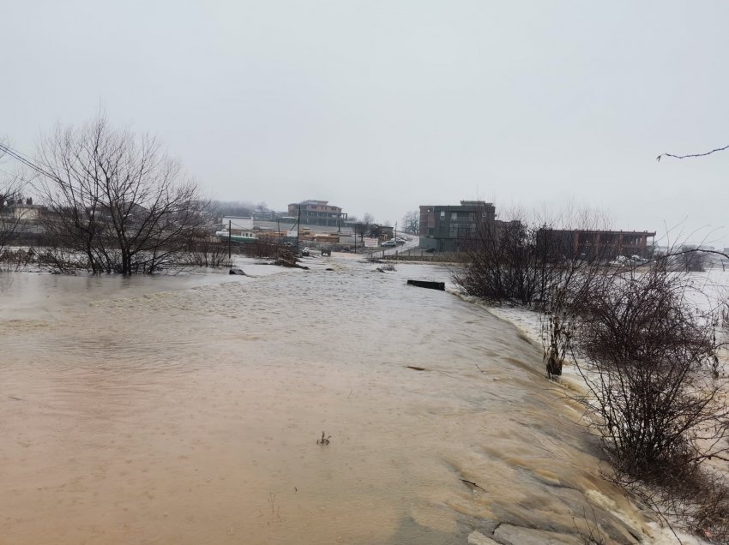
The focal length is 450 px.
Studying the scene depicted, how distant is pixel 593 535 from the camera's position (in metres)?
3.51

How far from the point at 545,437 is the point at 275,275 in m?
24.1

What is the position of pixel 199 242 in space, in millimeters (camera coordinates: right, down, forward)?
(-11544, -2129, 31797)

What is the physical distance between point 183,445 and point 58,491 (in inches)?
44.0

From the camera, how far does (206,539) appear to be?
121 inches

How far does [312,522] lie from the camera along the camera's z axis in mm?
3357

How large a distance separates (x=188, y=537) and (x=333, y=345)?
642cm

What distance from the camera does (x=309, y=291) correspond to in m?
20.0

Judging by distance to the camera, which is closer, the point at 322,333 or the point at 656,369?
the point at 656,369

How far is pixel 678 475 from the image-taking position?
15.4ft

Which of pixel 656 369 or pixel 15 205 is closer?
pixel 656 369

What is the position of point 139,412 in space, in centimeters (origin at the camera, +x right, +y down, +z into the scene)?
(-257, 160, 520)

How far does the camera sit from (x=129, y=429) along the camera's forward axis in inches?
186

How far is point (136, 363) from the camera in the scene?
7.30m

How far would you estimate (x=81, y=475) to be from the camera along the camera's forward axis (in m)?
3.76

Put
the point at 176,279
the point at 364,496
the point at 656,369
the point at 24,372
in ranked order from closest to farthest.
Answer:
the point at 364,496
the point at 656,369
the point at 24,372
the point at 176,279

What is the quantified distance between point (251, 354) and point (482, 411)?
4274mm

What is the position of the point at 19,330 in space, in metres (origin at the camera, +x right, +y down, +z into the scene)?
(-7.08, 1.19, 9.32)

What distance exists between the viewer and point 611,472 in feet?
16.3

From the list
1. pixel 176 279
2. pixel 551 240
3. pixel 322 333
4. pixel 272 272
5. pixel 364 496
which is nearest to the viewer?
pixel 364 496

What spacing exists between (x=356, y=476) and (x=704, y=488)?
359 cm

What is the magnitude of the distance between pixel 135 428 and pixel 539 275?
17124mm

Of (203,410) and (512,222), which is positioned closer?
(203,410)
